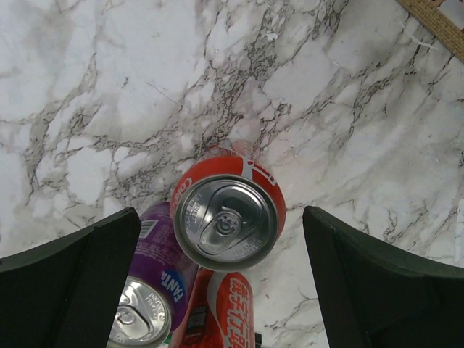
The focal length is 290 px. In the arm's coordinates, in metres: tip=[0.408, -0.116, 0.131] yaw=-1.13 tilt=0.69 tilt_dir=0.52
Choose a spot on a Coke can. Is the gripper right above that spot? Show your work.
Coke can: at (228, 203)
Where the gripper would land: (220, 213)
Offset right in the image: about 0.004 m
Offset up in the image: about 0.007 m
Image right, in the arm's axes = (cos(yaw), sin(yaw)) = (cos(-1.13), sin(-1.13)) = (0.427, -0.904)
Image up, in the arm's axes = (-sin(yaw), cos(yaw)) = (0.904, 0.427)
Move = offset right * image right + offset up * image up = 0.004 * (0.427, -0.904) + 0.007 * (0.904, 0.427) = (0.008, -0.001) m
Target = tip + move = (0.408, -0.116) + (0.008, -0.001) = (0.416, -0.117) m
Distance to move = sqrt(0.008^2 + (-0.001)^2) = 0.008 m
Lined up (within 0.02 m)? 0.008 < 0.02, so yes
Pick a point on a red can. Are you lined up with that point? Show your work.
Red can: at (218, 320)
Where the gripper would land: (220, 213)
Offset right in the image: about -0.006 m
Offset up in the image: about -0.092 m
Image right, in the arm's axes = (cos(yaw), sin(yaw)) = (cos(-1.13), sin(-1.13)) = (0.427, -0.904)
Image up, in the arm's axes = (-sin(yaw), cos(yaw)) = (0.904, 0.427)
Move = offset right * image right + offset up * image up = -0.006 * (0.427, -0.904) + (-0.092) * (0.904, 0.427) = (-0.086, -0.034) m
Target = tip + move = (0.408, -0.116) + (-0.086, -0.034) = (0.322, -0.150) m
Distance to move = sqrt((-0.086)^2 + (-0.034)^2) = 0.092 m
Lined up (within 0.02 m)? 0.092 >= 0.02, so no
